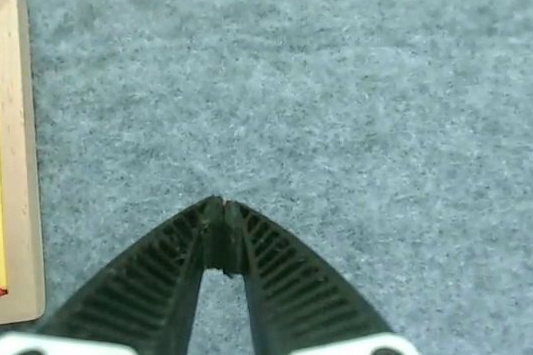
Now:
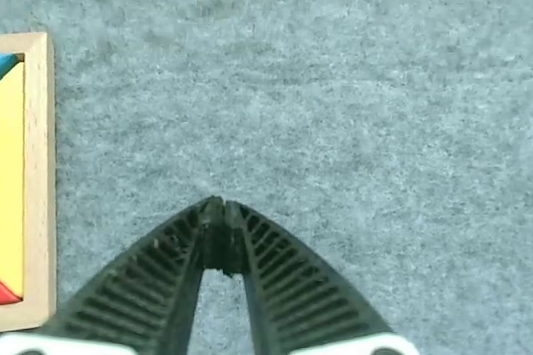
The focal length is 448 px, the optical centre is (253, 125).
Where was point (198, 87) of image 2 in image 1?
[193, 56]
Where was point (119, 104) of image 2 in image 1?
[104, 76]
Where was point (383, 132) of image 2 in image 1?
[401, 107]
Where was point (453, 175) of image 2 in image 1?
[478, 155]
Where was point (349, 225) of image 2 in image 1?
[360, 212]
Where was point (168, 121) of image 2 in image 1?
[160, 95]
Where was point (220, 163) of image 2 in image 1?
[219, 142]
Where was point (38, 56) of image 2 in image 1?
[8, 21]
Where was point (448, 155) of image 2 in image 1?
[474, 132]
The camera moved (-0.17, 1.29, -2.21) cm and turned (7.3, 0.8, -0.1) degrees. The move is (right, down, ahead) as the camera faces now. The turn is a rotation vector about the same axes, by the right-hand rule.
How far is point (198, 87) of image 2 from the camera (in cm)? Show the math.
In image 1: (193, 56)
Lens distortion: small
With the camera's turn undone = (193, 56) rotated by (-7.3, -0.8, 0.1) degrees = (187, 113)
Disparity in y = 113 − 87 = 26 px
Pixels from centre = 113 − 125 = -12 px
Depth = (focal length × move down − pixels from centre × move ahead) ÷ disparity = (448 × 1.29 − (-12) × (-2.21)) ÷ 26 = (577.92 − 26.52) ÷ 26 = 551.4 ÷ 26 = 21.2 cm
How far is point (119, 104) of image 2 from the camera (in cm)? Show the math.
In image 1: (104, 76)
Lens distortion: small
With the camera's turn undone = (104, 76) rotated by (-7.3, -0.8, 0.1) degrees = (98, 133)
Disparity in y = 133 − 104 = 29 px
Pixels from centre = 133 − 125 = 8 px
Depth = (focal length × move down − pixels from centre × move ahead) ÷ disparity = (448 × 1.29 − 8 × (-2.21)) ÷ 29 = (577.92 − (-17.68)) ÷ 29 = 595.6 ÷ 29 = 20.5 cm
